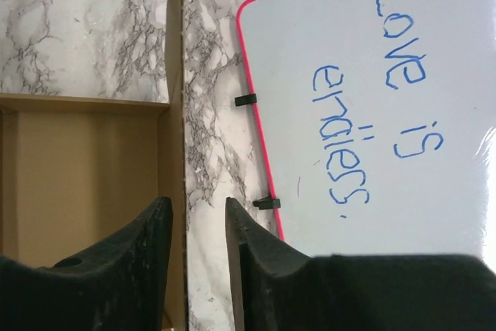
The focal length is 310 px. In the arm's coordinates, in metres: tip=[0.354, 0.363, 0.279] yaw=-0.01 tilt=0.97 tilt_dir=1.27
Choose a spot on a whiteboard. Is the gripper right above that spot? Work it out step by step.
Whiteboard: pixel (374, 68)
Going straight down, the gripper lands at: (126, 186)
Offset right in the picture ≈ 0.267 m
Offset up in the picture ≈ 0.139 m
Picture right, in the arm's axes = (cos(yaw), sin(yaw)) = (cos(-0.01), sin(-0.01)) = (1.000, -0.010)
Picture up, in the arm's axes = (-sin(yaw), cos(yaw)) = (0.010, 1.000)
Move = offset right × picture right + offset up × picture up = 0.267 × (1.000, -0.010) + 0.139 × (0.010, 1.000) = (0.268, 0.136) m
Target = tip + move = (0.354, 0.363) + (0.268, 0.136) = (0.622, 0.499) m
Length of the move = √(0.268² + 0.136²) = 0.301 m
Lined up (within 0.02 m)? 0.301 ≥ 0.02, so no
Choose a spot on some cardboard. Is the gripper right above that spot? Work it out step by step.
Cardboard: pixel (81, 158)
Going straight down, the gripper lands at: (126, 186)
Offset right in the picture ≈ -0.053 m
Offset up in the picture ≈ 0.033 m
Picture right, in the arm's axes = (cos(yaw), sin(yaw)) = (cos(-0.01), sin(-0.01)) = (1.000, -0.010)
Picture up, in the arm's axes = (-sin(yaw), cos(yaw)) = (0.010, 1.000)
Move = offset right × picture right + offset up × picture up = -0.053 × (1.000, -0.010) + 0.033 × (0.010, 1.000) = (-0.053, 0.034) m
Target = tip + move = (0.354, 0.363) + (-0.053, 0.034) = (0.301, 0.397) m
Length of the move = √((-0.053)² + 0.034²) = 0.063 m
Lined up (within 0.02 m)? 0.063 ≥ 0.02, so no
